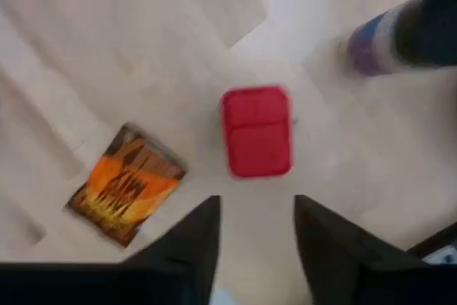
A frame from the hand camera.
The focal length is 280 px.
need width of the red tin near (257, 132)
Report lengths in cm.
around 4.7 cm
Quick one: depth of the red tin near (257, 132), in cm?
around 19.6 cm
